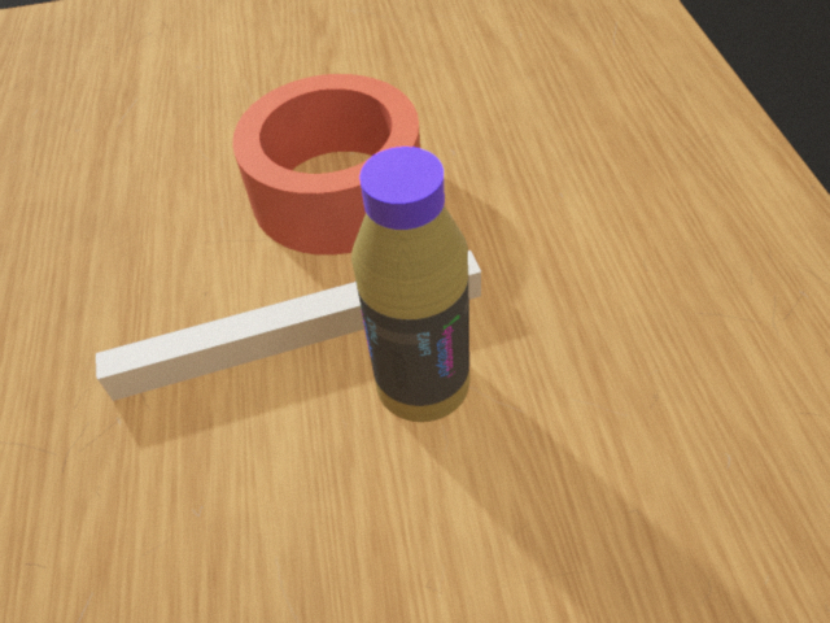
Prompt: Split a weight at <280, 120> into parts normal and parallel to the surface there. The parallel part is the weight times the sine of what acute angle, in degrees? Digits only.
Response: 90

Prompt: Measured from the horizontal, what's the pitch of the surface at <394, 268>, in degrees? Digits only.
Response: 69

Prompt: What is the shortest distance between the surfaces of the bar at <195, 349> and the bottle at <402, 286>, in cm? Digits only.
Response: 1.8

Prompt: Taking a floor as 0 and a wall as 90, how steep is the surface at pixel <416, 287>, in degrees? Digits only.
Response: 69

